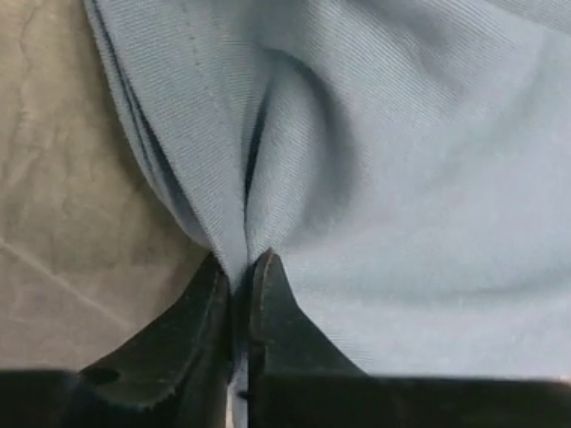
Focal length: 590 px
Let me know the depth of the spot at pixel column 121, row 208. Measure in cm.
~13.7 cm
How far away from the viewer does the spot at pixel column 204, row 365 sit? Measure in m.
~0.079 m
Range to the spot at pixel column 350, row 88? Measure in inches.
~5.5 in
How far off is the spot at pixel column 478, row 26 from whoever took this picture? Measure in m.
~0.142 m
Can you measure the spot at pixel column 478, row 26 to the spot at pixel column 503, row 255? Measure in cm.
~8.1 cm
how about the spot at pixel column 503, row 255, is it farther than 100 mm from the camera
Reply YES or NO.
YES
